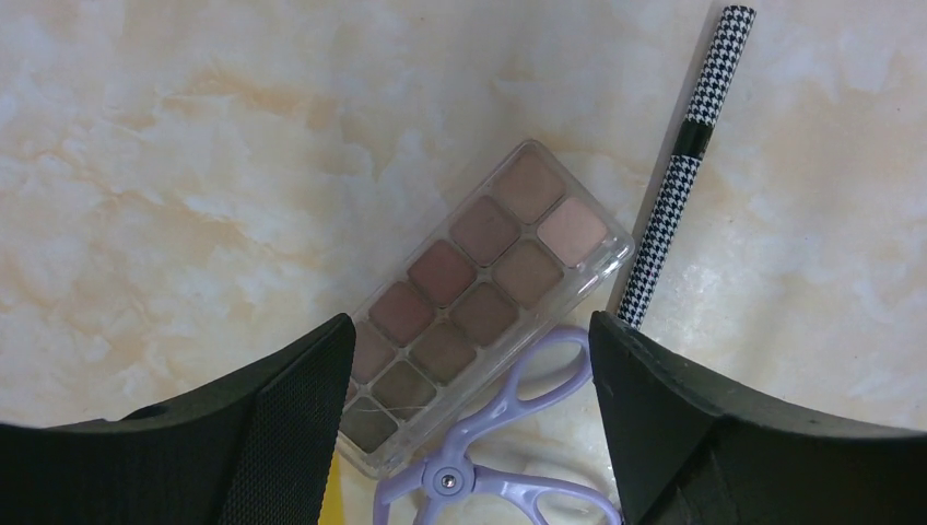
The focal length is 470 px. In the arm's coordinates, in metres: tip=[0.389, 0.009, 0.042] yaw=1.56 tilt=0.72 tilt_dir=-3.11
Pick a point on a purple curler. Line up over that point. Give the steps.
Purple curler: at (445, 473)
Where the gripper would land: (473, 309)
Offset right in the image ≈ -0.009 m
Offset up in the image ≈ -0.058 m
Image right, in the arm's axes = (cos(yaw), sin(yaw)) = (cos(1.56), sin(1.56)) = (0.011, 1.000)
Image up, in the arm's axes = (-sin(yaw), cos(yaw)) = (-1.000, 0.011)
Move = offset right × image right + offset up × image up = -0.009 × (0.011, 1.000) + (-0.058) × (-1.000, 0.011) = (0.058, -0.010) m
Goal = tip + move = (0.389, 0.009) + (0.058, -0.010) = (0.447, -0.001) m
Distance to move = √(0.058² + (-0.010)²) = 0.059 m
Lined up before the move (within 0.02 m)? 0.059 ≥ 0.02, so no
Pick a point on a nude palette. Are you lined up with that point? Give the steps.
Nude palette: at (529, 243)
Where the gripper would land: (473, 309)
Offset right in the image ≈ 0.020 m
Offset up in the image ≈ 0.024 m
Image right, in the arm's axes = (cos(yaw), sin(yaw)) = (cos(1.56), sin(1.56)) = (0.011, 1.000)
Image up, in the arm's axes = (-sin(yaw), cos(yaw)) = (-1.000, 0.011)
Move = offset right × image right + offset up × image up = 0.020 × (0.011, 1.000) + 0.024 × (-1.000, 0.011) = (-0.024, 0.020) m
Goal = tip + move = (0.389, 0.009) + (-0.024, 0.020) = (0.365, 0.029) m
Distance to move = √((-0.024)² + 0.020²) = 0.031 m
Lined up (within 0.02 m)? 0.031 ≥ 0.02, so no
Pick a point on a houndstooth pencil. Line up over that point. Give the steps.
Houndstooth pencil: at (735, 24)
Where the gripper would land: (473, 309)
Offset right in the image ≈ 0.081 m
Offset up in the image ≈ 0.092 m
Image right, in the arm's axes = (cos(yaw), sin(yaw)) = (cos(1.56), sin(1.56)) = (0.011, 1.000)
Image up, in the arm's axes = (-sin(yaw), cos(yaw)) = (-1.000, 0.011)
Move = offset right × image right + offset up × image up = 0.081 × (0.011, 1.000) + 0.092 × (-1.000, 0.011) = (-0.091, 0.082) m
Goal = tip + move = (0.389, 0.009) + (-0.091, 0.082) = (0.298, 0.091) m
Distance to move = √((-0.091)² + 0.082²) = 0.122 m
Lined up before the move (within 0.02 m)? 0.122 ≥ 0.02, so no
